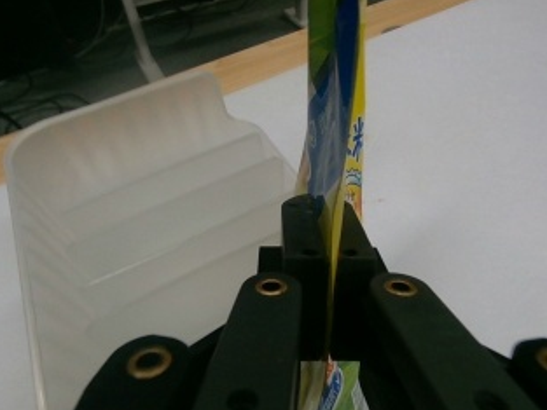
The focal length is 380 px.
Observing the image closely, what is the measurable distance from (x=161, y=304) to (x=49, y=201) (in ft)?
0.277

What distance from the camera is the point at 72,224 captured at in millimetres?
206

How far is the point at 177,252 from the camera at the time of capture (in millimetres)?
204

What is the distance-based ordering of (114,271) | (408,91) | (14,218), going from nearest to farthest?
(14,218), (114,271), (408,91)

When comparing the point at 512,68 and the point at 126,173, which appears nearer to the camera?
the point at 126,173

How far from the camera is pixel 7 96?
4.961ft

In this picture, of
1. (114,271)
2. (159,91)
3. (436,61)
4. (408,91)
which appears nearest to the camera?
(114,271)

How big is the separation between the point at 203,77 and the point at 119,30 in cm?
185.3

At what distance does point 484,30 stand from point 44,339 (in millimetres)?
494

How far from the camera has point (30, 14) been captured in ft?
4.638

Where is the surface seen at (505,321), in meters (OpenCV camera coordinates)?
(0.138, 0.069, 0.222)

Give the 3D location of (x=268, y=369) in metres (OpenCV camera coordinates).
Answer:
(-0.001, 0.023, 0.053)

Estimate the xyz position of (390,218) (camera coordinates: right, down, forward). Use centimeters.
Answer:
(8.4, 1.0, 27.1)

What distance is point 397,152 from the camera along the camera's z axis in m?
0.311

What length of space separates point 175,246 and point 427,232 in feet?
0.557

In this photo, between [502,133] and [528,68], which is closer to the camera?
[502,133]

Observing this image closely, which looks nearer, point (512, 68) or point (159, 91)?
point (159, 91)

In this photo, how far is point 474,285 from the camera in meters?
0.237

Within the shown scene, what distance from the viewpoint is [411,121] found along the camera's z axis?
1.098 ft

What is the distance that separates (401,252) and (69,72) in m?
1.745

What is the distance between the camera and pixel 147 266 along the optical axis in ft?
0.656

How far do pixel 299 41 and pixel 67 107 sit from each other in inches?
51.45

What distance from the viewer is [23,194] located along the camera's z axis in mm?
186
